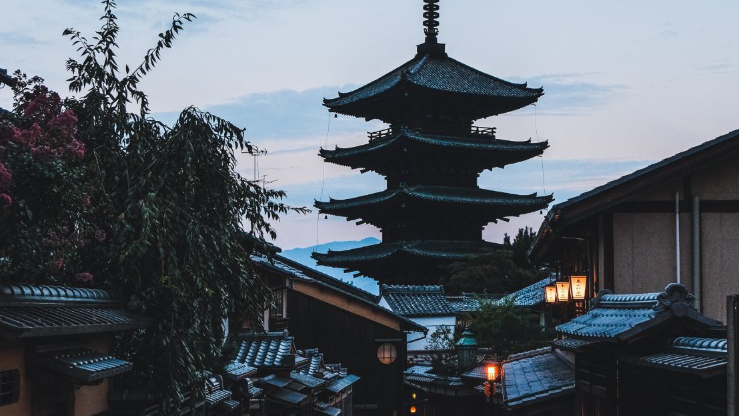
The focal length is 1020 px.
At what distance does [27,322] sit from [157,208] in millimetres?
3382

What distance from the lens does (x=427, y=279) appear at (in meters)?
58.7

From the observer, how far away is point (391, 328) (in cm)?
4221

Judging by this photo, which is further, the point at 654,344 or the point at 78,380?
the point at 654,344

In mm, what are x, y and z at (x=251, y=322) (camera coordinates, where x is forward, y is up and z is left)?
(14681, -1645, 1687)

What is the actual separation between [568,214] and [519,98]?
125 feet

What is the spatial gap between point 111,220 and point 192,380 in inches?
93.9

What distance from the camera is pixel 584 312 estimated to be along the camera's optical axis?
2269 cm

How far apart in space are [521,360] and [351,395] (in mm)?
11542

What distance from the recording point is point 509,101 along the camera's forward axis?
5668cm

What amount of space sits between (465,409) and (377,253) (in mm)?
11551

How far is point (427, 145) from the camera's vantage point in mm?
54597

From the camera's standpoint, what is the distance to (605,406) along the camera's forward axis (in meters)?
17.7

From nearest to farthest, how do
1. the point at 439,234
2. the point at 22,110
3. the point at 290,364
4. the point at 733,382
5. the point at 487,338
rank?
the point at 733,382 → the point at 22,110 → the point at 290,364 → the point at 487,338 → the point at 439,234

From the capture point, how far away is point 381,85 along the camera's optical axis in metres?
56.8

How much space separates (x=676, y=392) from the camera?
13.3 m

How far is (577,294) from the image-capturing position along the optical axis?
22.7 m

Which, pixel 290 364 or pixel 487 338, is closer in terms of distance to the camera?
pixel 290 364

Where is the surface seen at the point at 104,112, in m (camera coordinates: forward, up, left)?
(13.83, 1.24, 3.48)

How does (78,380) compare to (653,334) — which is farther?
(653,334)

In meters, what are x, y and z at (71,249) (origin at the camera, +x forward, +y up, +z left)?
(12.17, -0.49, 3.47)

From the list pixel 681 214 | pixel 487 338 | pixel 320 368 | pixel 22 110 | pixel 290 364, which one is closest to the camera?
pixel 22 110

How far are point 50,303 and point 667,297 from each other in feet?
26.5
